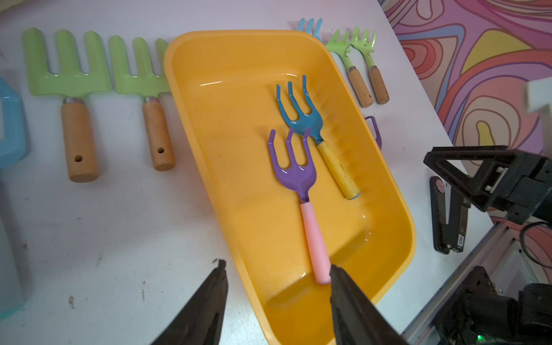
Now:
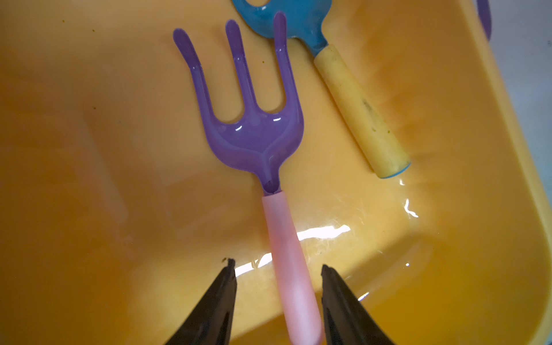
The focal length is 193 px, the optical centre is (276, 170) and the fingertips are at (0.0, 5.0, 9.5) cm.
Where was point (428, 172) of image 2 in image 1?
[368, 196]
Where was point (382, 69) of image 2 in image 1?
[345, 152]
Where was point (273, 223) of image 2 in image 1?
[306, 217]
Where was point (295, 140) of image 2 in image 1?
[314, 179]
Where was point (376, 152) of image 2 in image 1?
[346, 187]
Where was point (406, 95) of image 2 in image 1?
[355, 164]
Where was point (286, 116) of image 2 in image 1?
[308, 167]
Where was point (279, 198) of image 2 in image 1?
[309, 205]
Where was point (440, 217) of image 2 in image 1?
[375, 218]
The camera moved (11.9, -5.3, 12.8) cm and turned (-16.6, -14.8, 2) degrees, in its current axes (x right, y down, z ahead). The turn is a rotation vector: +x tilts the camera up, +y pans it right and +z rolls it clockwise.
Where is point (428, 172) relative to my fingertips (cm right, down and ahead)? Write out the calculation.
Match in image 1: (368, 196)
Lens distortion: small
Corrected for the turn = (368, 196) rotated by (16.6, 14.8, -2) degrees = (441, 134)
Disparity in y = 134 − 172 = -38 px
Pixels from centre = 134 − 170 = -36 px
Depth = (focal length × move down − pixels from centre × move ahead) / disparity = (193 × (-5.3) − (-36) × 12.8) / (-38) = (-1022.9 − (-460.8)) / (-38) = -562.1 / (-38) = 14.8 cm
Right of the camera = (x − centre x) × depth / focal length = (428 − 276) × 14.8 / 193 = 11.7 cm
Down from the camera = (y − centre y) × depth / focal length = (172 − 170) × 14.8 / 193 = 0.2 cm
Offset = (right, down, depth) − fingertips = (11.7, 0.2, 14.8) − (0.0, 5.0, 9.5) = (11.7, -4.8, 5.3) cm
Would the fingertips close on that exact spot? no
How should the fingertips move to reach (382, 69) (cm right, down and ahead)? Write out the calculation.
Match in image 1: (345, 152)
Lens distortion: small
Corrected for the turn = (345, 152) rotated by (16.6, 14.8, -2) degrees = (416, 80)
Disparity in x = 416 − 382 = 34 px
Pixels from centre = 416 − 276 = 140 px
Depth = (focal length × move right − pixels from centre × move ahead) / disparity = (193 × 11.9 − 140 × 12.8) / 34 = (2296.7 − 1792) / 34 = 504.7 / 34 = 14.8 cm
Right of the camera ≈ 8.2 cm
Down from the camera ≈ -7.2 cm
Offset = (right, down, depth) − fingertips = (8.2, -7.2, 14.8) − (0.0, 5.0, 9.5) = (8.2, -12.2, 5.3) cm
Would the fingertips close on that exact spot? no
